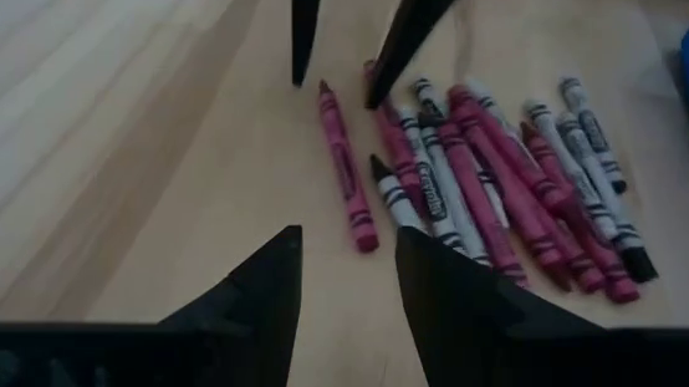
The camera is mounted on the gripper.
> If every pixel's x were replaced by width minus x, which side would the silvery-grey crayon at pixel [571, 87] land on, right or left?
left
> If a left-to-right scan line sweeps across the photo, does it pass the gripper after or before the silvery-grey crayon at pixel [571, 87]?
before
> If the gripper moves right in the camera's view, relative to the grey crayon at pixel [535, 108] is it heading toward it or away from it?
toward it
